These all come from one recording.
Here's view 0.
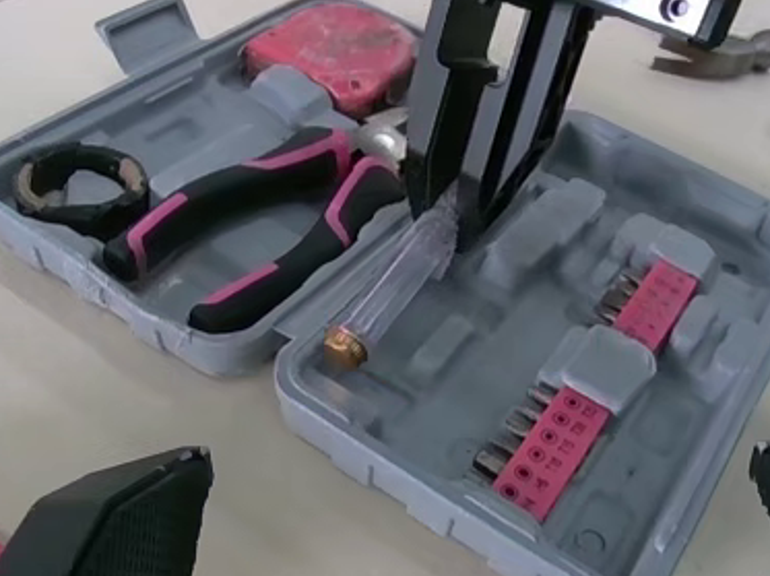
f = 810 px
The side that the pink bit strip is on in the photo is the right.
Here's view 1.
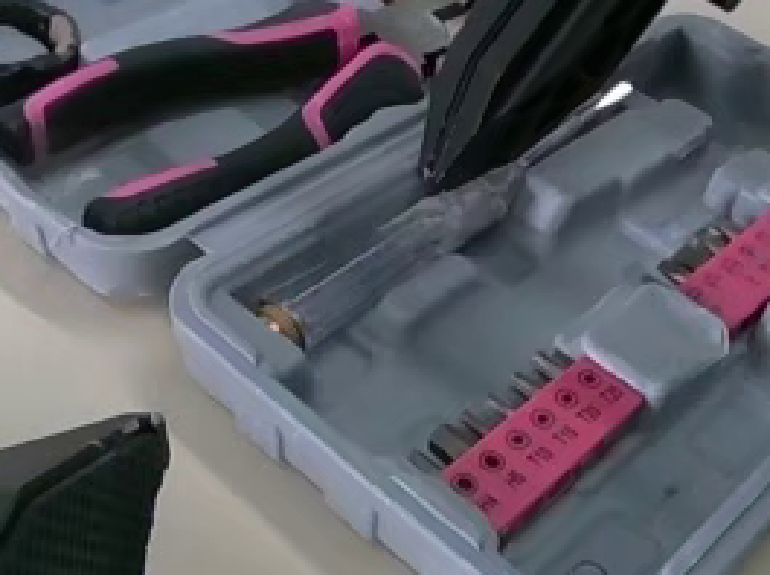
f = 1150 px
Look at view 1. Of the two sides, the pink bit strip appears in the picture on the right.
